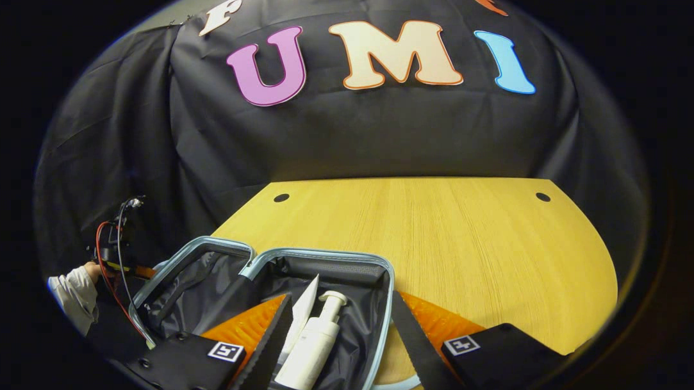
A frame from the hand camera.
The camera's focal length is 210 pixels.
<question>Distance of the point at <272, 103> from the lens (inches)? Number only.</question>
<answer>23.5</answer>
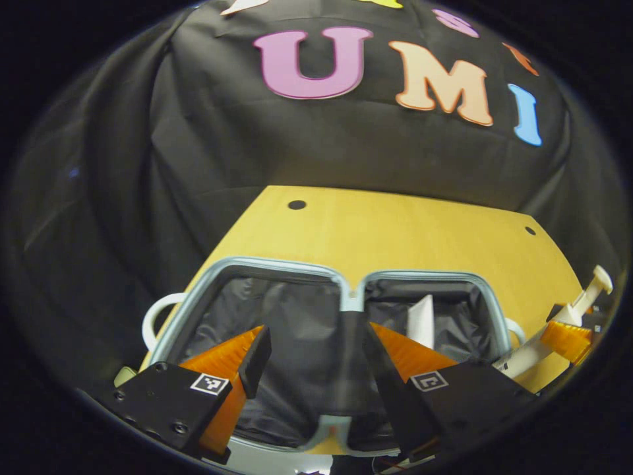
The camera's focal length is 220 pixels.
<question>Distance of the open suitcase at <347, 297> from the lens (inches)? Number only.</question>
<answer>10.1</answer>
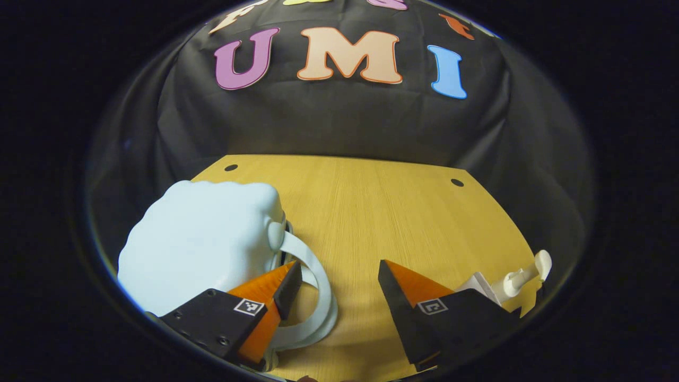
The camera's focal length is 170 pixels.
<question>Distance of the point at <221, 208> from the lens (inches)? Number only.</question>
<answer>5.7</answer>
